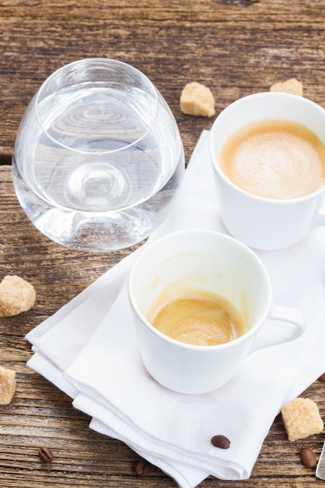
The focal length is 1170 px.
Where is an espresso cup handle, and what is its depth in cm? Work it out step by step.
Location: (280, 328)
Opposite edges: (249, 353), (301, 312)
Span in pixels = sqrt((301 - 249)^2 + (353 - 312)^2) = 66 px
Actual span: about 2.9 cm
Depth = focal length * actual span / span in pixels = 1170 * 2.9 / 66 = 51.4 cm
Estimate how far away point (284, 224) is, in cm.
55.2
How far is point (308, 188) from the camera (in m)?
0.567
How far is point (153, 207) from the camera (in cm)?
57.9
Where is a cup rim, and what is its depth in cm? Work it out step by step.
Location: (192, 345)
Opposite edges: (128, 281), (270, 305)
Span in pixels = sqrt((270 - 128)^2 + (305 - 281)^2) = 144 px
Actual span: about 6.0 cm
Depth = focal length * actual span / span in pixels = 1170 * 6.0 / 144 = 48.8 cm
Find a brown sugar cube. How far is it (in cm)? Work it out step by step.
Location: (197, 100)
Opposite edges: (183, 88), (213, 114)
Span in pixels = sqrt((213 - 183)^2 + (114 - 88)^2) = 40 px
Actual span: about 2.2 cm
Depth = focal length * actual span / span in pixels = 1170 * 2.2 / 40 = 64.3 cm
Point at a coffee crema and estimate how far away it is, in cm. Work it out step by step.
Location: (197, 318)
Opposite edges: (148, 313), (243, 323)
Span in pixels = sqrt((243 - 148)^2 + (323 - 313)^2) = 96 px
Actual span: about 4.4 cm
Depth = focal length * actual span / span in pixels = 1170 * 4.4 / 96 = 53.6 cm
